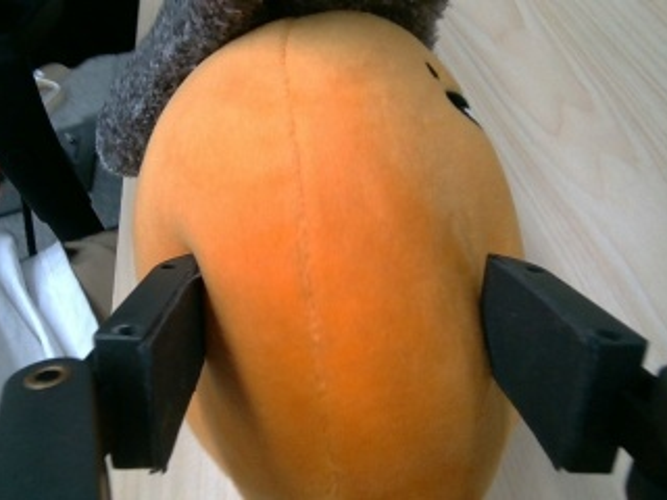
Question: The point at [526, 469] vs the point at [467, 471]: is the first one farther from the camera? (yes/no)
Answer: yes

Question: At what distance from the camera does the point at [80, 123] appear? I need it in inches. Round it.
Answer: 54

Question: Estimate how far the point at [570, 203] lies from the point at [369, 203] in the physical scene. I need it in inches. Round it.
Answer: 6

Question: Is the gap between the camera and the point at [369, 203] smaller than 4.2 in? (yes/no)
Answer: yes

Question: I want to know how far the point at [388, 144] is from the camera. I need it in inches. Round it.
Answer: 3

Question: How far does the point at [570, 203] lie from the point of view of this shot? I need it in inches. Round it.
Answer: 8

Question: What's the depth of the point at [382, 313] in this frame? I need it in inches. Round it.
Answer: 3

